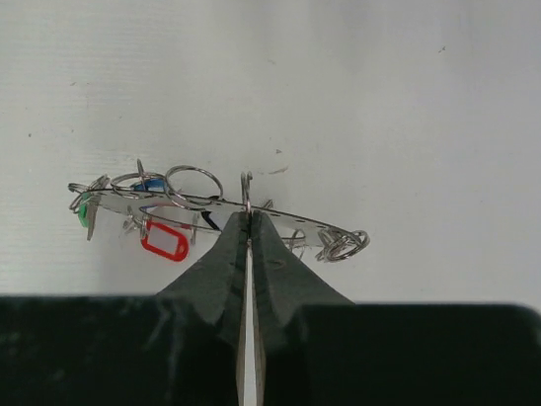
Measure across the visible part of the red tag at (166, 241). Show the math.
Real size: about 3.4 cm
Endpoints: (147, 234), (188, 250)
Size in pixels = sqrt((188 - 147)^2 + (250 - 234)^2) = 44 px
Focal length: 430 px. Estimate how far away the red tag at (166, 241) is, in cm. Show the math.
Depth = focal length * real size / size in pixels = 430 * 3.4 / 44 = 33.2 cm
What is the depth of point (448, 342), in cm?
3.1
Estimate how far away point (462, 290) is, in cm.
39.6
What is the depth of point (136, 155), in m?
0.326
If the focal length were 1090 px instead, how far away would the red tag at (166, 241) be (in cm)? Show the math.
Depth = focal length * real size / size in pixels = 1090 * 3.4 / 44 = 84.2 cm
